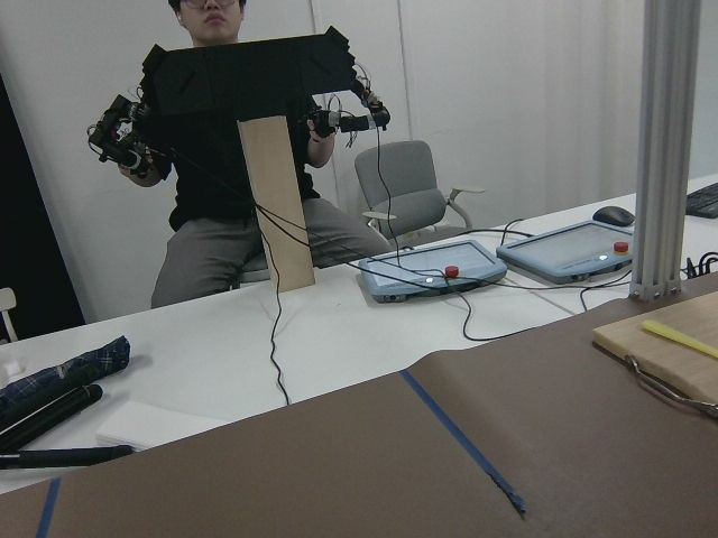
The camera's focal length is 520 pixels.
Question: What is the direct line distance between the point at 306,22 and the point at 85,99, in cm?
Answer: 97.2 cm

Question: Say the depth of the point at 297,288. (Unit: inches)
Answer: 48.3 in

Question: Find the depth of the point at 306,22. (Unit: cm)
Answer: 228.4 cm

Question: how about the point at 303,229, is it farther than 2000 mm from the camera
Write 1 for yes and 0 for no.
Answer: 0

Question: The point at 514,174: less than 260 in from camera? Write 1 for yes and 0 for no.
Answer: 1

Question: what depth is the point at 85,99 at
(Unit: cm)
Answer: 207.0 cm

